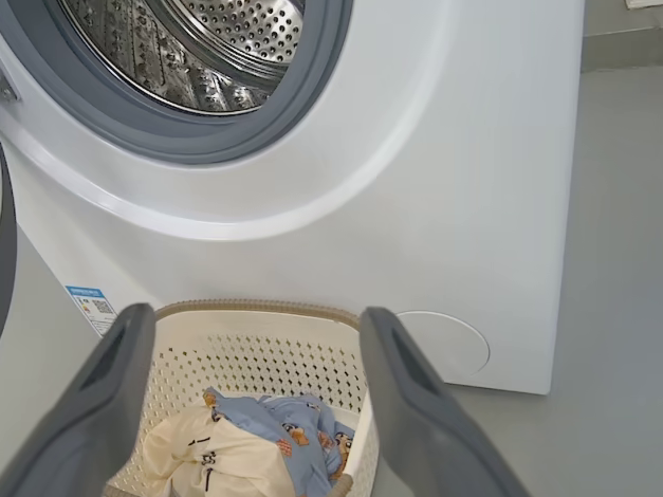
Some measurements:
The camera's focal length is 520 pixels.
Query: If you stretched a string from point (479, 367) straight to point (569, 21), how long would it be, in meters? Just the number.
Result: 0.314
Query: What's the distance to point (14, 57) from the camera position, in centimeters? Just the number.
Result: 41.9
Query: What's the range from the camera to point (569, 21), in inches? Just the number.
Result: 11.9
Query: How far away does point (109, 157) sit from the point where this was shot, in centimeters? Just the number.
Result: 47.9
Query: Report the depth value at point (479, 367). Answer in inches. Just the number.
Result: 20.2
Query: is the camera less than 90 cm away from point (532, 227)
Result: Yes.
